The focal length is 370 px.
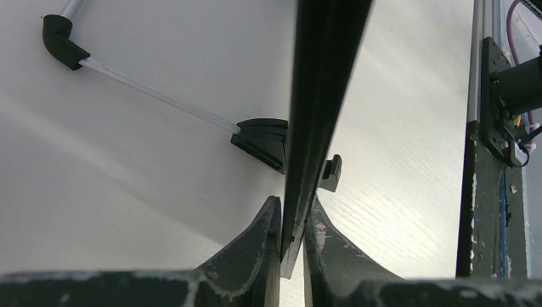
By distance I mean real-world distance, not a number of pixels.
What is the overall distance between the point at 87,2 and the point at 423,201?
11.06 inches

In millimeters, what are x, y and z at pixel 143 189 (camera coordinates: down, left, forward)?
(17, 59, 176)

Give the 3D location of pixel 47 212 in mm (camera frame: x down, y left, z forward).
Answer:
(23, 89, 151)

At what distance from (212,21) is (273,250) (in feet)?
0.544

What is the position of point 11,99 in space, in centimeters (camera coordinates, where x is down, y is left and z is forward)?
(-2.2, 10.5, 15.5)

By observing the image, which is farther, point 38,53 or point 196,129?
point 196,129

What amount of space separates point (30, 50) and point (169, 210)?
0.091 m

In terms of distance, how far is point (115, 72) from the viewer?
18.2cm

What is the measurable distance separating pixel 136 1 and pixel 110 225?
4.66 inches

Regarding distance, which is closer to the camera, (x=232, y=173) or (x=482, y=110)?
(x=232, y=173)

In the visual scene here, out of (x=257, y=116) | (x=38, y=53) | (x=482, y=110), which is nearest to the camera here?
(x=38, y=53)

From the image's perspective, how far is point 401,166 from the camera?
0.305 m

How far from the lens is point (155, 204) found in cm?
17.7

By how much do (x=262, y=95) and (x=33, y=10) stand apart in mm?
122

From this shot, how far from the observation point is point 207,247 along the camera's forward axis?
0.611 feet

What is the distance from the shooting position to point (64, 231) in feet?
0.502

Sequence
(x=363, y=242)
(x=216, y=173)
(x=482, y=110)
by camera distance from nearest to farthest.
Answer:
(x=216, y=173)
(x=363, y=242)
(x=482, y=110)

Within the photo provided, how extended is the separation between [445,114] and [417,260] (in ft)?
0.571

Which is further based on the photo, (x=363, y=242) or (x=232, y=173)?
(x=363, y=242)

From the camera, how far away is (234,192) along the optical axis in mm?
204

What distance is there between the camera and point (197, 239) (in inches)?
7.26

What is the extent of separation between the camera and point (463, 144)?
38.7 centimetres

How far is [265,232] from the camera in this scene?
10.2 cm
